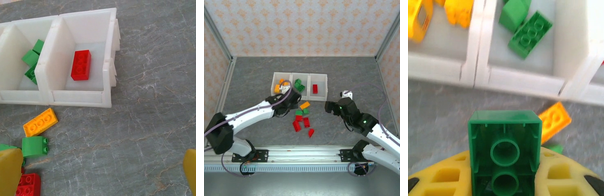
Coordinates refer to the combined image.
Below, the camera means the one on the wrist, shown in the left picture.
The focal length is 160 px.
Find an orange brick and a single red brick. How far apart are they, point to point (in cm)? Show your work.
Orange brick: pixel (40, 121), depth ≈ 30.7 cm
Single red brick: pixel (80, 64), depth ≈ 32.8 cm
Difference in the image plane ≈ 13.6 cm
Depth difference = 32.8 - 30.7 = 2.1 cm
Total distance = √(difference in the image plane² + depth difference²) = √(13.6² + 2.1²) = 13.8 cm
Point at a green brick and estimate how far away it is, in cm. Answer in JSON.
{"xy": [35, 146], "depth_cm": 27.3}
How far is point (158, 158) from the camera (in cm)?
24.2
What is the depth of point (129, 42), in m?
0.356
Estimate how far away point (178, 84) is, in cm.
28.6
